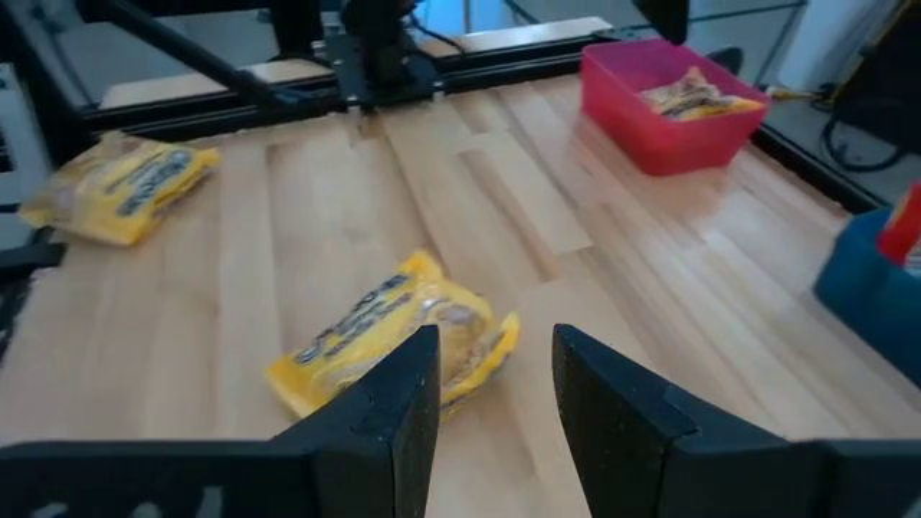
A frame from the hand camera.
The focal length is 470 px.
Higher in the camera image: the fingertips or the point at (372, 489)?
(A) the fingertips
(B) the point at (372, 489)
(A)
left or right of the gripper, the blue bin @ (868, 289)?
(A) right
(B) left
(A)
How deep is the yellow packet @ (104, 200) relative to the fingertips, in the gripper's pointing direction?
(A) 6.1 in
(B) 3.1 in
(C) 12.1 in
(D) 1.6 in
(C)
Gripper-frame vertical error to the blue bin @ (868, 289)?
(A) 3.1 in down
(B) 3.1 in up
(A)
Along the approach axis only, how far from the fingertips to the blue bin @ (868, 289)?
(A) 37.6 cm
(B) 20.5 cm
(B)
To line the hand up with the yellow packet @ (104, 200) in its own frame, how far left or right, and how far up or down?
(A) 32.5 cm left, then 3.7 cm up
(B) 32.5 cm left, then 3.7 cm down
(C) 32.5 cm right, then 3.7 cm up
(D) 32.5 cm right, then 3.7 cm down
(B)
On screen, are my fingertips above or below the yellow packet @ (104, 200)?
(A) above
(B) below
(B)
